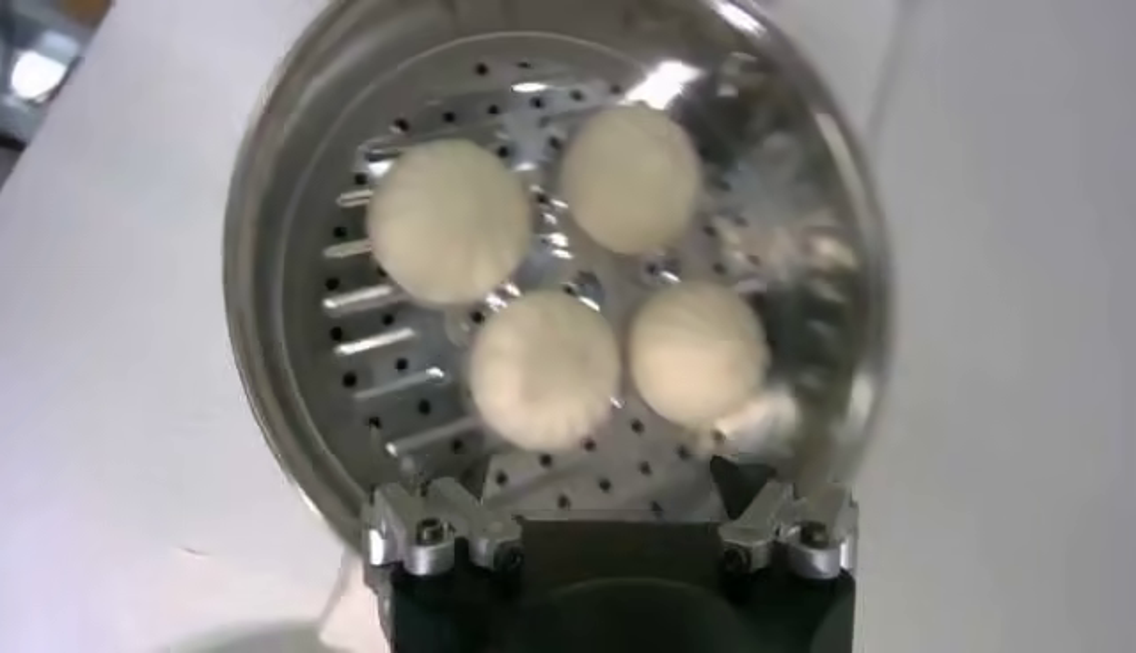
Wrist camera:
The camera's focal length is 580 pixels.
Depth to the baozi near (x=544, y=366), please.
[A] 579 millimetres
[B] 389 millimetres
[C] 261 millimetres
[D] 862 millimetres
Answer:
C
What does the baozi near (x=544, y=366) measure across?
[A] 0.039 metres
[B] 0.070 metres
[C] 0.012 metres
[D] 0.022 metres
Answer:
B
